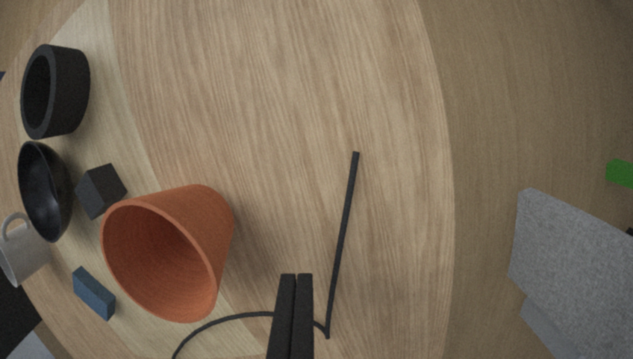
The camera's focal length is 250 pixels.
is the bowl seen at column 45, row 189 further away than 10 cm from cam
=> yes
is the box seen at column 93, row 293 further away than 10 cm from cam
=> yes
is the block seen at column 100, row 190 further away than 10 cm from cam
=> yes
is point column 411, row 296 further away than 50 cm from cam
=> no
